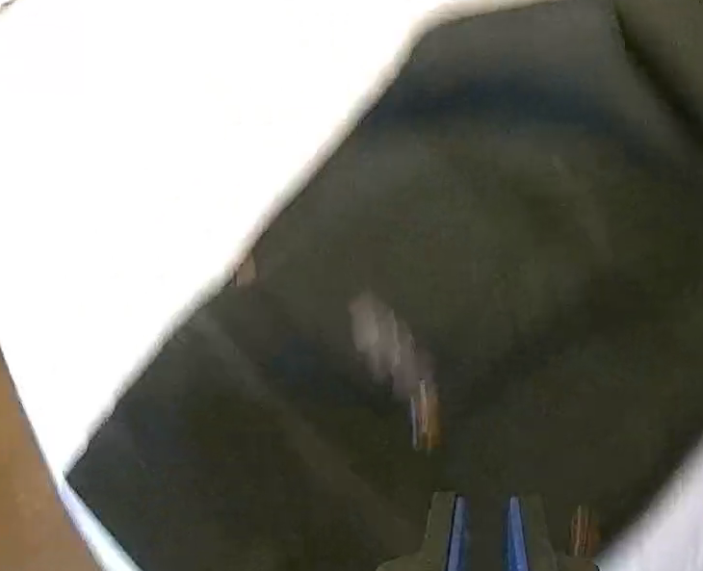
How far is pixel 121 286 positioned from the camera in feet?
1.42

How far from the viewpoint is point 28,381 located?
412 mm

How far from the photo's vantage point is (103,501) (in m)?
0.28

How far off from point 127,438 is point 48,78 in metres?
0.67

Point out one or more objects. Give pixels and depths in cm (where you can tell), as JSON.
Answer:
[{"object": "pants", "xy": [464, 240]}, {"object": "bed", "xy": [137, 57], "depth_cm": 66.4}]

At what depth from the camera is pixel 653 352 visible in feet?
0.66

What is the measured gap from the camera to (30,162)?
0.61 meters

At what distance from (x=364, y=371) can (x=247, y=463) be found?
0.07 metres

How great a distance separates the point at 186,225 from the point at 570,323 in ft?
1.03

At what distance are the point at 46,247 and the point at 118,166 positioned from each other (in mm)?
100

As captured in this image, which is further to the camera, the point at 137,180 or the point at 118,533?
the point at 137,180

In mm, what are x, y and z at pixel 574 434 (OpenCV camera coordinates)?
(79, 53, 199)

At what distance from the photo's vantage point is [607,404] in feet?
0.65

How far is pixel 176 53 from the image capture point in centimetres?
63.1

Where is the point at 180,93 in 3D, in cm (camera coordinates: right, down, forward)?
(-17.9, -19.4, 57.1)

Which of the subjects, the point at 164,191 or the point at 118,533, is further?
the point at 164,191

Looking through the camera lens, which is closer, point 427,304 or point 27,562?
point 427,304

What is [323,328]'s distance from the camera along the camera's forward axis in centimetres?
28.5
